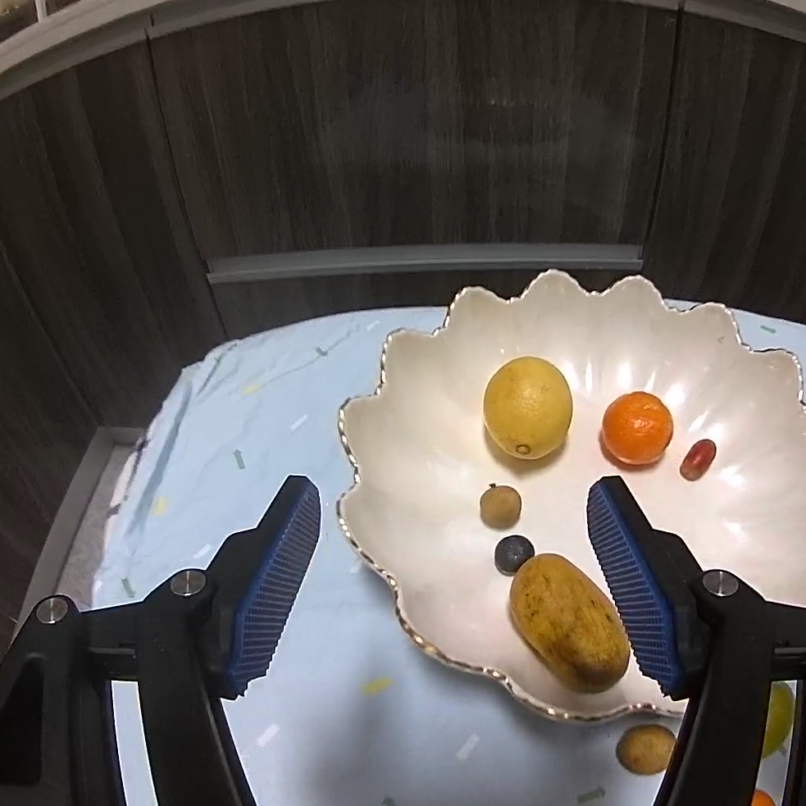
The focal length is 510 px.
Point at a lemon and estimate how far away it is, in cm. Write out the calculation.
Position in the image: (525, 403)
Edge pixels: (527, 357), (527, 459)
Size in the image = 459 - 357 = 102 px
True size ~ 5.9 cm
Depth = focal length * true size / size in the image = 510 * 5.9 / 102 = 29.5 cm
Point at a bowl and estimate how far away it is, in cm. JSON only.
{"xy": [767, 516], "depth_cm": 24.9}
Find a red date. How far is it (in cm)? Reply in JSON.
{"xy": [698, 457], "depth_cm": 28.3}
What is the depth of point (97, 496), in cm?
80.1
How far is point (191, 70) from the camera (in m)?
0.44
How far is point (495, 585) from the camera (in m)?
0.24
